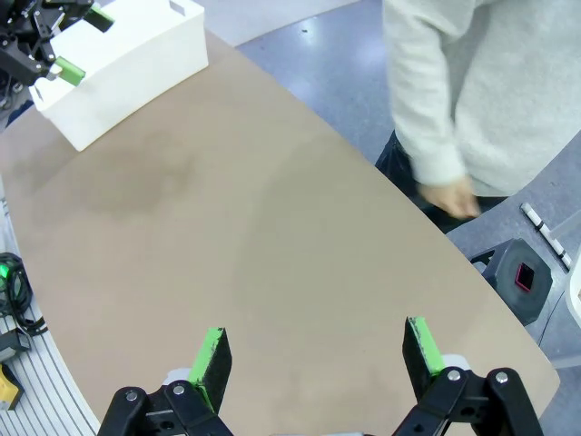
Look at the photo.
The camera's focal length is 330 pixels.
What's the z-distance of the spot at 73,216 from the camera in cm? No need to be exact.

49 cm

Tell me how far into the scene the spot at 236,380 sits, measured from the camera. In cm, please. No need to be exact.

40 cm

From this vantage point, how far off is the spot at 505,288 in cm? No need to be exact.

93 cm

